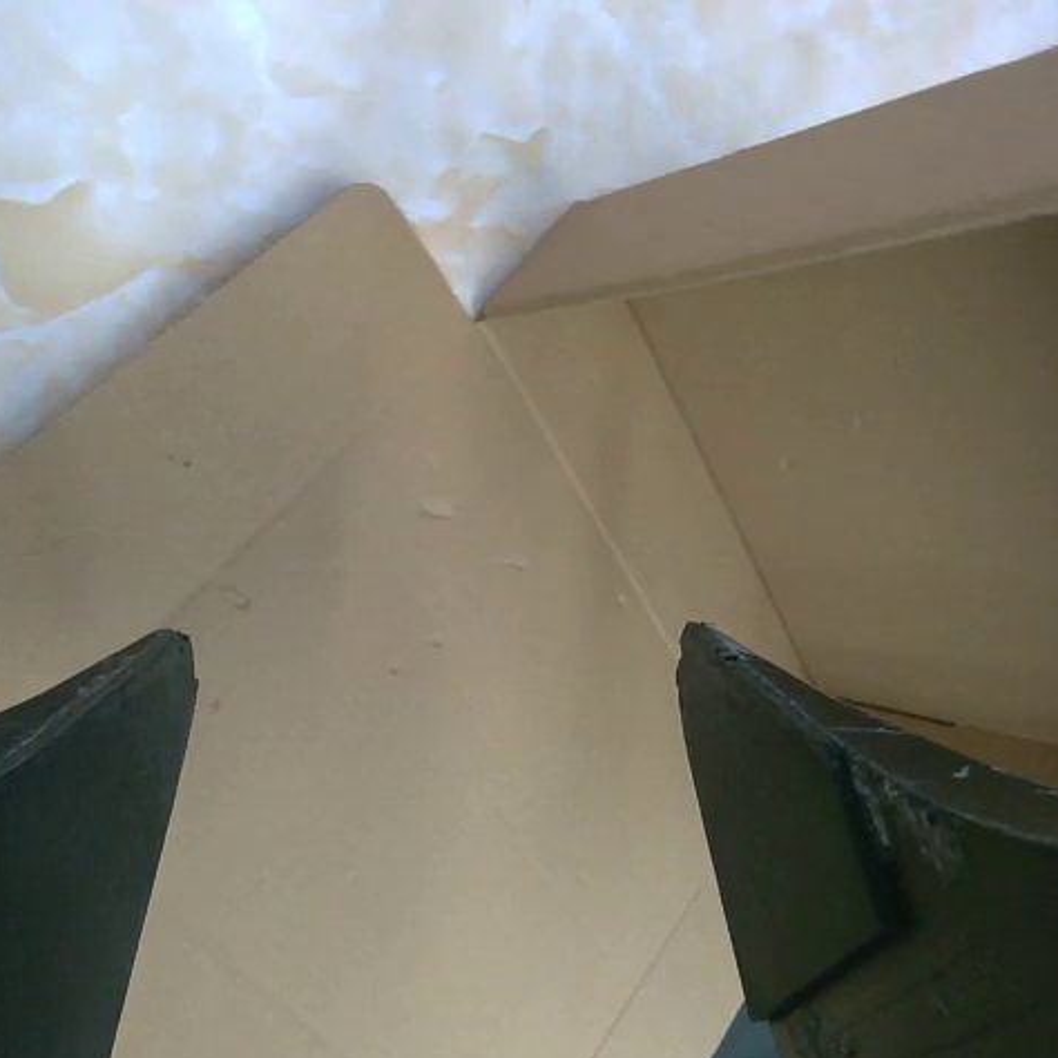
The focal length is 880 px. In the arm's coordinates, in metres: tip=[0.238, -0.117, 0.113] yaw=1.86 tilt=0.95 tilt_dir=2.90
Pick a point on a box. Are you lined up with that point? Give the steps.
Box: at (795, 396)
Going straight down, the gripper lands at: (216, 581)
Offset right in the picture: about 0.180 m
Offset up in the picture: about 0.052 m
Picture right, in the arm's axes = (cos(yaw), sin(yaw)) = (cos(1.86), sin(1.86)) = (-0.285, 0.958)
Picture up, in the arm's axes = (-sin(yaw), cos(yaw)) = (-0.958, -0.285)
Move = offset right * picture right + offset up * picture up = 0.180 * (-0.285, 0.958) + 0.052 * (-0.958, -0.285) = (-0.101, 0.158) m
New position = tip + move = (0.238, -0.117) + (-0.101, 0.158) = (0.137, 0.041) m
Distance to move = sqrt((-0.101)^2 + 0.158^2) = 0.188 m
Lined up (within 0.02 m)? 0.188 >= 0.02, so no
